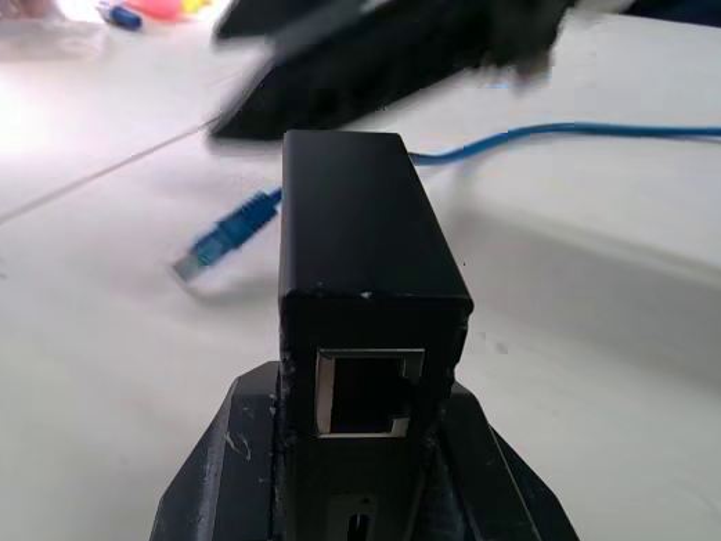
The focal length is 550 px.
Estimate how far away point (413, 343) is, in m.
0.065
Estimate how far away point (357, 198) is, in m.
0.080
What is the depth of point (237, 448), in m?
0.070
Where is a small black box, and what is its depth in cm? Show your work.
Pixel: (377, 305)
Edge pixels: (281, 354), (460, 354)
Apparent span = 460 − 281 = 179 px
Actual span ≈ 2.2 cm
Depth = focal length × actual span ÷ apparent span = 550 × 2.2 ÷ 179 = 6.8 cm
